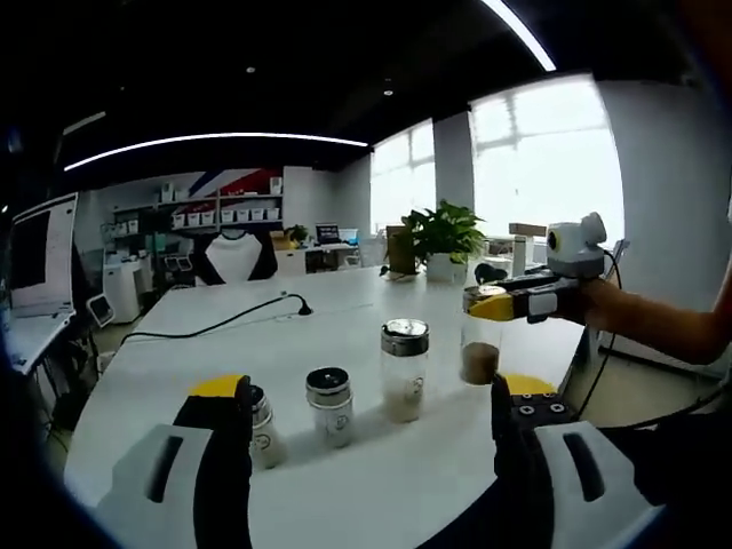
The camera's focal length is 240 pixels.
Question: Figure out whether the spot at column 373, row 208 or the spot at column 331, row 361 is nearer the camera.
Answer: the spot at column 331, row 361

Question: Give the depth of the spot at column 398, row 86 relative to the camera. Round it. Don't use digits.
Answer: two hundred forty-four centimetres

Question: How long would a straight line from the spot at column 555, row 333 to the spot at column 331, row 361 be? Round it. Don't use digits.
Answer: fifty-one centimetres

